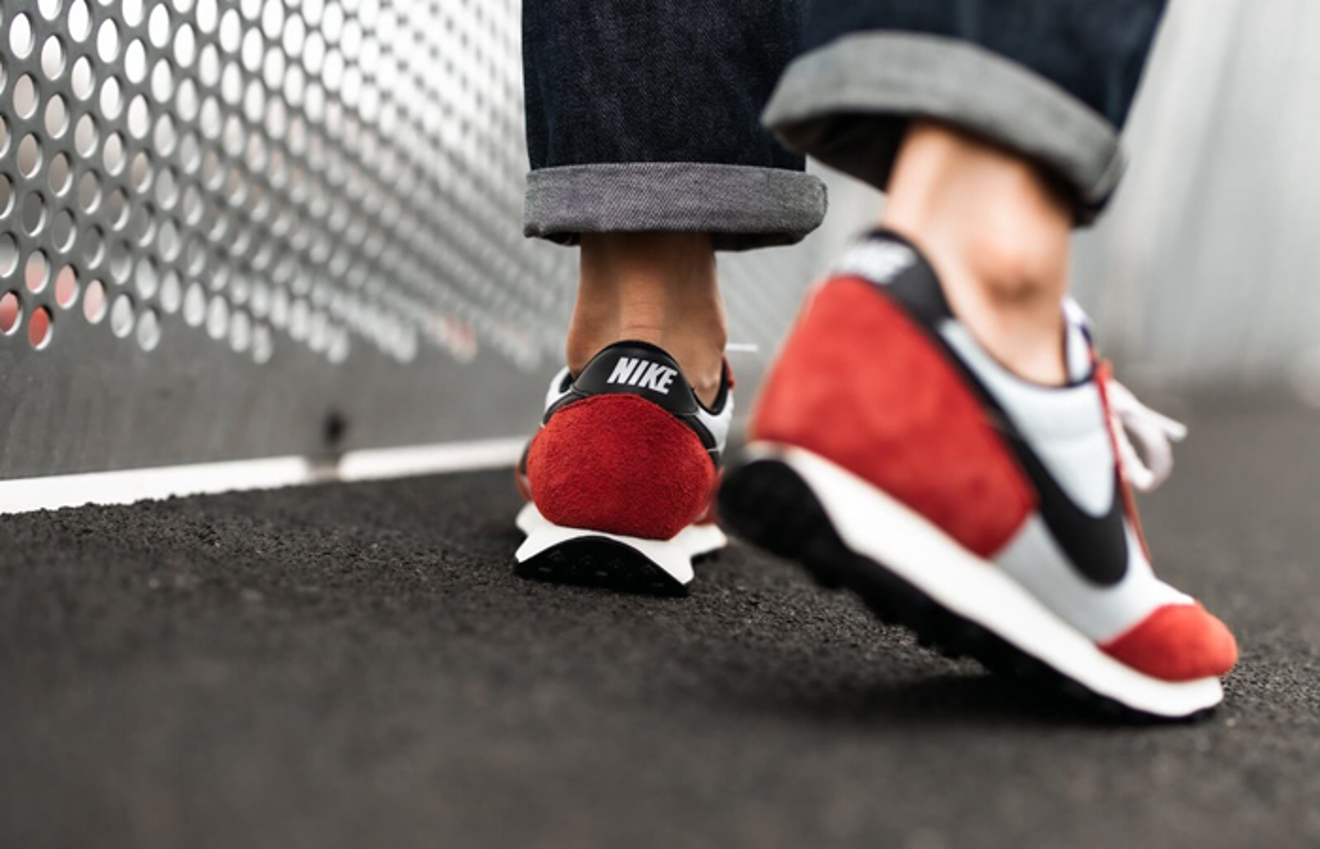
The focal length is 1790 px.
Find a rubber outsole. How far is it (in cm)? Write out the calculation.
Pixel: (889, 595)
Endpoints: (723, 485), (1194, 719)
Size in pixels = √((1194 - 723)² + (719 - 485)²) = 526 px
Actual size ≈ 22.5 cm
Distance from the camera = focal length × actual size / size in pixels = 1790 × 22.5 / 526 = 76.6 cm
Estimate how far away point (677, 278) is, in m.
1.107
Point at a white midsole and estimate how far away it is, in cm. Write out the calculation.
Pixel: (977, 585)
Endpoints: (751, 446), (1188, 714)
Size in pixels = √((1188 - 751)² + (714 - 446)²) = 513 px
Actual size ≈ 22.4 cm
Distance from the camera = focal length × actual size / size in pixels = 1790 × 22.4 / 513 = 78.2 cm
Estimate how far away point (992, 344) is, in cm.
79.8
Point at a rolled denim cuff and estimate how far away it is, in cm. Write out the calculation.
Pixel: (949, 89)
Endpoints: (779, 82), (1115, 138)
Size in pixels = √((1115 - 779)² + (138 - 82)²) = 341 px
Actual size ≈ 15.2 cm
Distance from the camera = focal length × actual size / size in pixels = 1790 × 15.2 / 341 = 79.8 cm
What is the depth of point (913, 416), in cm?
77.7
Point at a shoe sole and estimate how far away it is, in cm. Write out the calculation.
Pixel: (930, 580)
Endpoints: (726, 474), (1194, 715)
Size in pixels = √((1194 - 726)² + (715 - 474)²) = 526 px
Actual size ≈ 22.7 cm
Distance from the camera = focal length × actual size / size in pixels = 1790 × 22.7 / 526 = 77.2 cm
